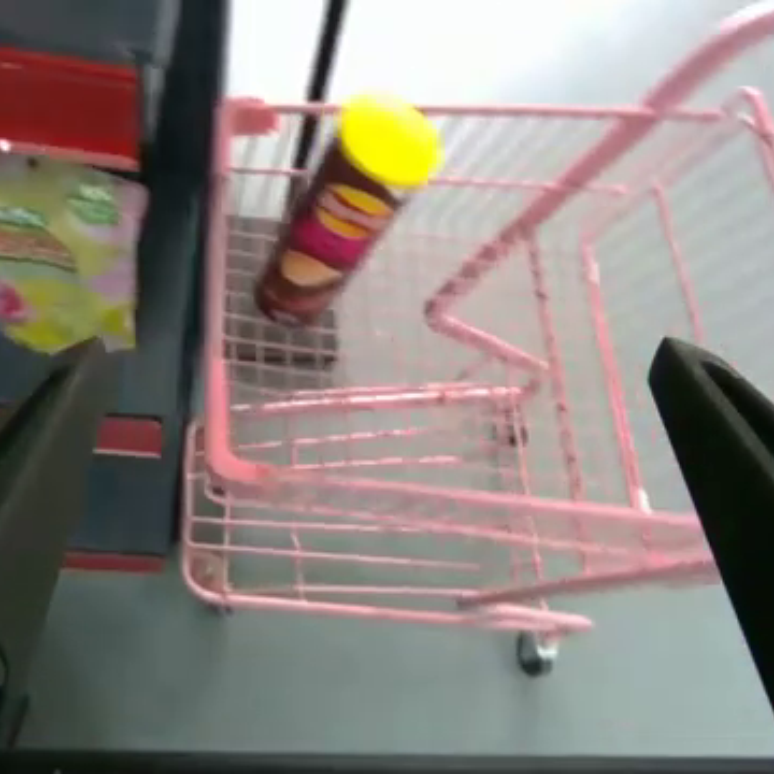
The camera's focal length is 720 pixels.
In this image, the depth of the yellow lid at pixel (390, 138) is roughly 44.6 centimeters.
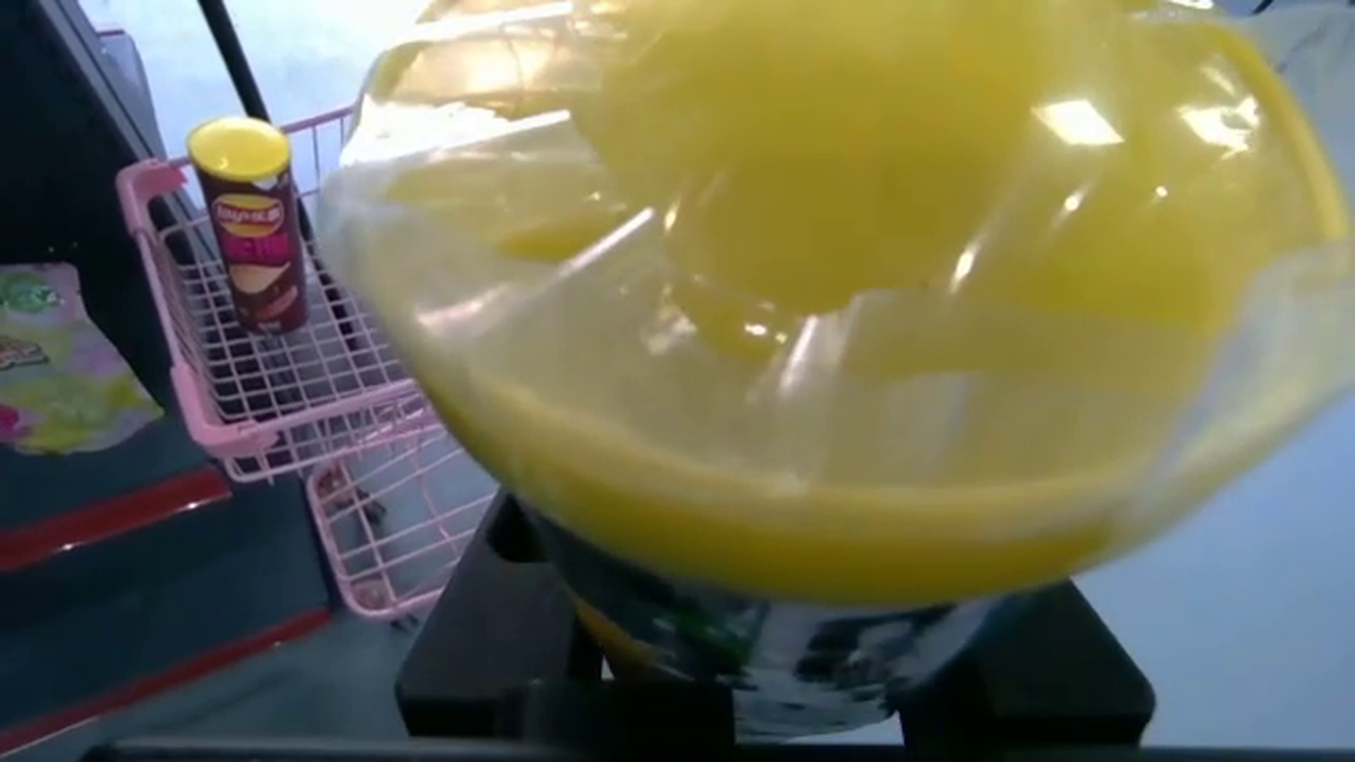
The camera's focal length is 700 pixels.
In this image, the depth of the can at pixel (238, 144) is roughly 54.9 centimeters.
